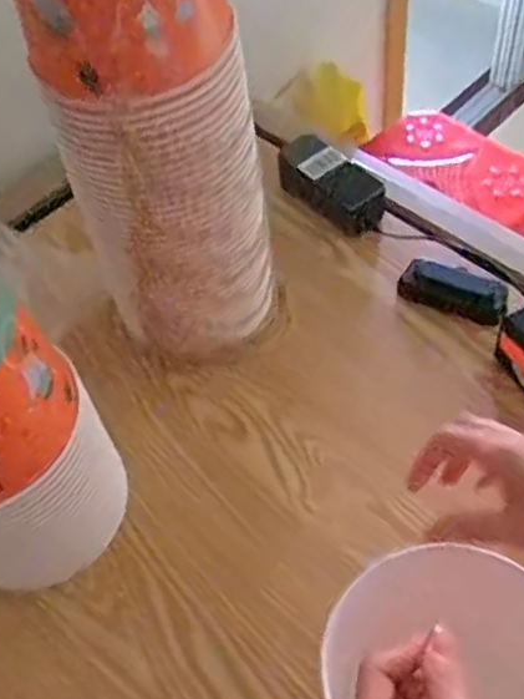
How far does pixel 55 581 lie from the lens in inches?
25.91

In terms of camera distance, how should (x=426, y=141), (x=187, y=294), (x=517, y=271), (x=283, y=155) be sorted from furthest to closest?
(x=426, y=141) > (x=283, y=155) > (x=517, y=271) > (x=187, y=294)

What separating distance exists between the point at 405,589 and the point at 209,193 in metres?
0.356

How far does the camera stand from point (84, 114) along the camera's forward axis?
1.835 ft

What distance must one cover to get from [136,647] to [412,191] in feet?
1.900

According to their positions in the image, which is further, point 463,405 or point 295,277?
point 295,277

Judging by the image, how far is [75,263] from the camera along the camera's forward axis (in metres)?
0.853

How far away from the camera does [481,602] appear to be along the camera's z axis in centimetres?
61.1

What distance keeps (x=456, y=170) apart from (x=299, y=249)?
0.437 metres

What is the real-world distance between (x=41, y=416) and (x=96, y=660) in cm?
22.0

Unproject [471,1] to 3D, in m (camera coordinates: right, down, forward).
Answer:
(0.627, -1.041, 2.344)

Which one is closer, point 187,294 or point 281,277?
point 187,294

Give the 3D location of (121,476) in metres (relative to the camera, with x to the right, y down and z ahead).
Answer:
(-0.129, 0.116, 0.702)

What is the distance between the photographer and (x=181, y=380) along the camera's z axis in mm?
772

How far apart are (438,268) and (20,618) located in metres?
0.517

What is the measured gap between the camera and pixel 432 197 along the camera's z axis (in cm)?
89.4

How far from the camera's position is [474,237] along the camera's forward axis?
86.9cm

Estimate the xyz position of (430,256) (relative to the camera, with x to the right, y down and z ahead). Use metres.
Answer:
(0.176, -0.098, 0.812)

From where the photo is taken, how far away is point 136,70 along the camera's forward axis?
0.531 meters

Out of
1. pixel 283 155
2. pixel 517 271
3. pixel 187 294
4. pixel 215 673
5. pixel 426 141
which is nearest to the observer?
pixel 215 673

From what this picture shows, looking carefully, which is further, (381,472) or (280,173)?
(280,173)

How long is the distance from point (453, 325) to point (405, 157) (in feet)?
1.651

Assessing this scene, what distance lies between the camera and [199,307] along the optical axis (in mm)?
709
